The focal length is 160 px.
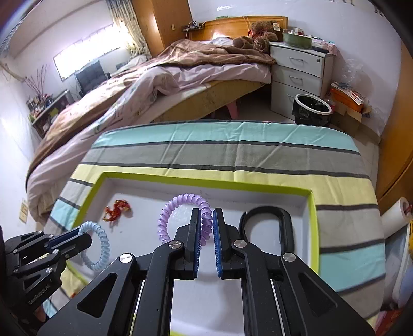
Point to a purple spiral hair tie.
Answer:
[167, 214]

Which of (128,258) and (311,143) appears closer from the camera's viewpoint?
(128,258)

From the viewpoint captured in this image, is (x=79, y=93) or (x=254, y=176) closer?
(x=254, y=176)

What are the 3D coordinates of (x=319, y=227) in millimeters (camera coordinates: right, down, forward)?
(125, 59, 134)

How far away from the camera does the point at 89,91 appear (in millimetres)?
1650

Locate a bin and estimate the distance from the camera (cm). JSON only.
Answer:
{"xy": [311, 108], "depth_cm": 66.0}

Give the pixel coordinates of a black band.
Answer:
(286,224)

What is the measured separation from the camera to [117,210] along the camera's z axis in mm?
190

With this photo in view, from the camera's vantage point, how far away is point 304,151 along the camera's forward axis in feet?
0.66

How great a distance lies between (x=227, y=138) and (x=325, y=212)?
18.0cm

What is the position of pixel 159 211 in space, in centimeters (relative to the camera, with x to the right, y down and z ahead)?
(-5.5, 4.7, 18.4)

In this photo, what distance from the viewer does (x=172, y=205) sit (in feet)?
0.46

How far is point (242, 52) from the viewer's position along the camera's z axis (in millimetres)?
880

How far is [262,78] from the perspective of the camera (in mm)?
857

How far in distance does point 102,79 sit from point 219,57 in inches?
77.94

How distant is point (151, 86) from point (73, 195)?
549mm

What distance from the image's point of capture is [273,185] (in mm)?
145

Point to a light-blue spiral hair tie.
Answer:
(99,248)

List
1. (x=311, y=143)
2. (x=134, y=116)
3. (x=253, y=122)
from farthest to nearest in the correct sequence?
1. (x=134, y=116)
2. (x=253, y=122)
3. (x=311, y=143)

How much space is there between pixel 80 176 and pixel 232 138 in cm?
32.0

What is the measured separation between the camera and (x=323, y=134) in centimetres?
21.2
